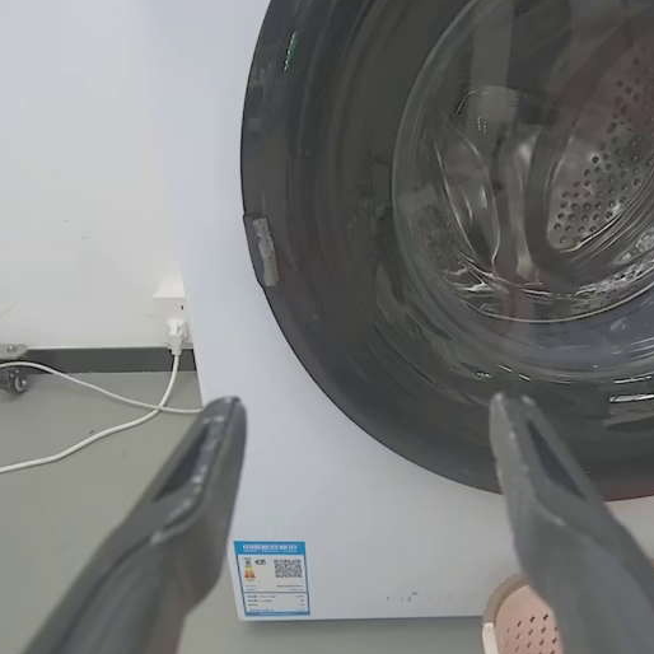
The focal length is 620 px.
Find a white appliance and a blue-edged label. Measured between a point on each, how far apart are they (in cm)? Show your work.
White appliance: pixel (383, 537), depth ≈ 60.6 cm
Blue-edged label: pixel (270, 563), depth ≈ 62.4 cm
Difference across the image ≈ 11.8 cm
Depth difference = 62.4 − 60.6 = 1.8 cm
Straight-line distance = √(difference across the image² + depth difference²) = √(11.8² + 1.8²) = 11.9 cm
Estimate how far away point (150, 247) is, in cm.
109.3
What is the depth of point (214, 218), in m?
0.435
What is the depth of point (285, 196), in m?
0.405
